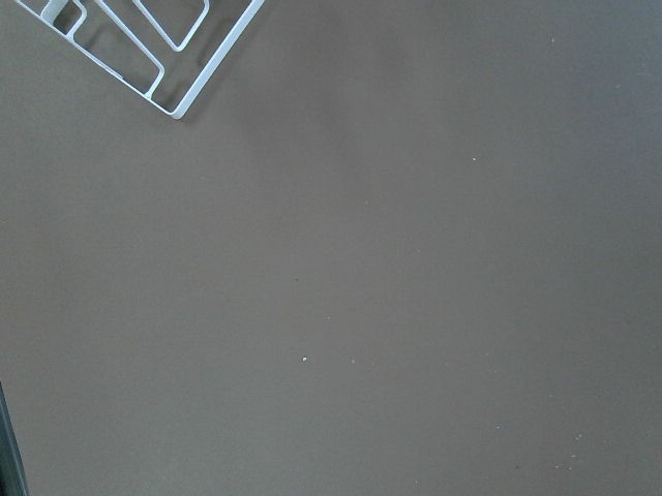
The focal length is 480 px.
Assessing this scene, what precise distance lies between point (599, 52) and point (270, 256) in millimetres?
297

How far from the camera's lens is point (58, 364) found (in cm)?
38.6

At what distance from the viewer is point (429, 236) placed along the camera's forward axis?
37.3 cm

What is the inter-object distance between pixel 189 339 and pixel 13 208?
0.177 m

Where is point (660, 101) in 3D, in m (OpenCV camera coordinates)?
(0.250, -0.114, 0.364)

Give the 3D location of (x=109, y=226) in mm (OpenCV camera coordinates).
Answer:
(-177, -19, 382)

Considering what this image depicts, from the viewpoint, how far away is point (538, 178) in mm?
369

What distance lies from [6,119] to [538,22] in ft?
1.393

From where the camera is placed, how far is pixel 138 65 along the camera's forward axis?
14.89 inches

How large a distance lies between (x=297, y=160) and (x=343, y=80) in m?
0.072

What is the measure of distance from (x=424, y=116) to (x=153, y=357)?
285mm

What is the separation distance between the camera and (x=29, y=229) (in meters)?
0.385

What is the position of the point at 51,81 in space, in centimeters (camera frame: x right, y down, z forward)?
(-22.3, -13.5, 38.2)

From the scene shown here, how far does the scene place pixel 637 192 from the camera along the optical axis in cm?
36.6

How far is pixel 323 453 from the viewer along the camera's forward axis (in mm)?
379

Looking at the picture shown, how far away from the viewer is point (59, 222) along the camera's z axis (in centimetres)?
38.4

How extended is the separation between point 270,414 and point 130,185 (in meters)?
0.213

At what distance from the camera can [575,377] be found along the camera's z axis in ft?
1.215
